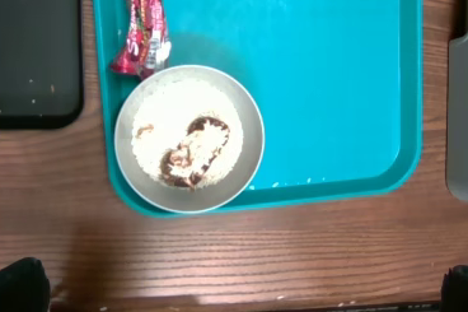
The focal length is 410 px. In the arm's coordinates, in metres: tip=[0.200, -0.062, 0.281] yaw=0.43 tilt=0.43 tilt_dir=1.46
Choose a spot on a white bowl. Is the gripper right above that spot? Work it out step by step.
White bowl: at (176, 199)
Going straight down, the gripper lands at: (173, 147)
Offset right in the image ~ 0.001 m
Offset up in the image ~ -0.043 m
Image right, in the arm's axes = (cos(yaw), sin(yaw)) = (cos(0.43), sin(0.43)) = (0.909, 0.417)
Image up, in the arm's axes = (-sin(yaw), cos(yaw)) = (-0.417, 0.909)
Move = offset right * image right + offset up * image up = 0.001 * (0.909, 0.417) + (-0.043) * (-0.417, 0.909) = (0.019, -0.039) m
Goal = tip + move = (0.200, -0.062) + (0.019, -0.039) = (0.219, -0.101) m
Distance to move = sqrt(0.019**2 + (-0.039)**2) = 0.043 m
Lined up (within 0.02 m)? 0.043 >= 0.02, so no
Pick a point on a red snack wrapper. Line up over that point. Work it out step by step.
Red snack wrapper: at (141, 57)
Going straight down, the gripper lands at: (173, 147)
Offset right in the image ~ -0.026 m
Offset up in the image ~ 0.073 m
Image right, in the arm's axes = (cos(yaw), sin(yaw)) = (cos(0.43), sin(0.43)) = (0.909, 0.417)
Image up, in the arm's axes = (-sin(yaw), cos(yaw)) = (-0.417, 0.909)
Move = offset right * image right + offset up * image up = -0.026 * (0.909, 0.417) + 0.073 * (-0.417, 0.909) = (-0.054, 0.056) m
Goal = tip + move = (0.200, -0.062) + (-0.054, 0.056) = (0.146, -0.006) m
Distance to move = sqrt((-0.054)**2 + 0.056**2) = 0.078 m
Lined up before moving (within 0.02 m)? 0.078 >= 0.02, so no
